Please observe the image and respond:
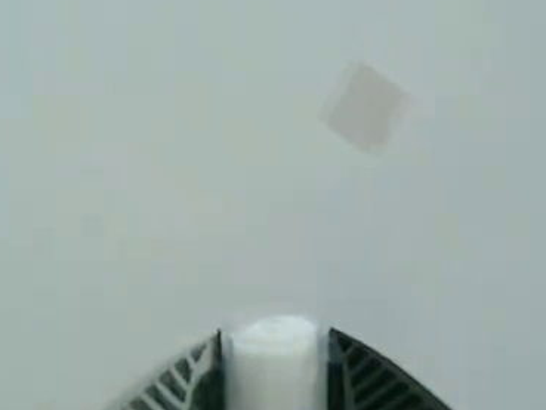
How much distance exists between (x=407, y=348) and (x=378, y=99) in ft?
0.701

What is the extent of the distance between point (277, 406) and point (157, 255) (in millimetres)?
398

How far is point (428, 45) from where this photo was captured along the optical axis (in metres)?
0.485

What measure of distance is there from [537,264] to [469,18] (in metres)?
0.213

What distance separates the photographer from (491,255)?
0.543 meters

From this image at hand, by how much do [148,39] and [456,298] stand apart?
31.6cm

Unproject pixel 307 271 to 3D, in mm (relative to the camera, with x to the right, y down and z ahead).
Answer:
(27, 53, 527)

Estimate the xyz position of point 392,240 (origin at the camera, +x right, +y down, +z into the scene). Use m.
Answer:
(0.096, 0.028, 0.528)

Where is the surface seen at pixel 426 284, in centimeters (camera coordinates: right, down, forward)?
(12.7, 6.6, 54.3)

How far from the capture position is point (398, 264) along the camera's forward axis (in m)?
0.535

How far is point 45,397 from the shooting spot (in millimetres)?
529

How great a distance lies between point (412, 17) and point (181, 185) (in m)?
0.205

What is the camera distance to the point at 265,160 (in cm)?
49.8

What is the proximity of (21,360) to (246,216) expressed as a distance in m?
0.203

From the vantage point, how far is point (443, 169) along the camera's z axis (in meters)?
0.517

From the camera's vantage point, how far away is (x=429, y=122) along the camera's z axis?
1.654ft

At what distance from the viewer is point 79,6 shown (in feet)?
1.467

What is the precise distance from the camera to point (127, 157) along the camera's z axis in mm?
485
